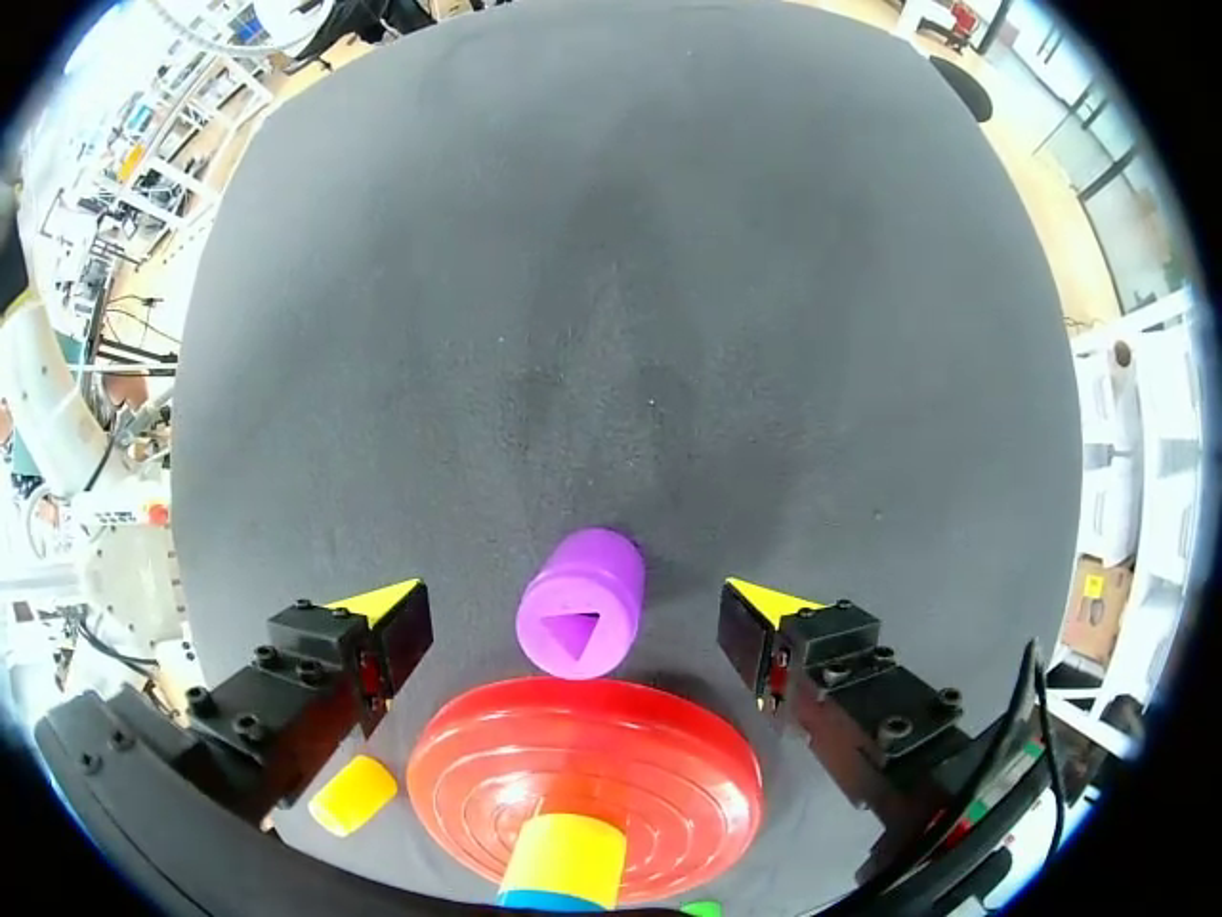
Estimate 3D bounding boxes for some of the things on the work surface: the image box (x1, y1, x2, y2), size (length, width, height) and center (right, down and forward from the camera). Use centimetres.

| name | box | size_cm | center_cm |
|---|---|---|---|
| purple cylinder | [516, 527, 645, 680] | [3.5, 2.9, 5.0] | [-0.5, 4.1, 12.0] |

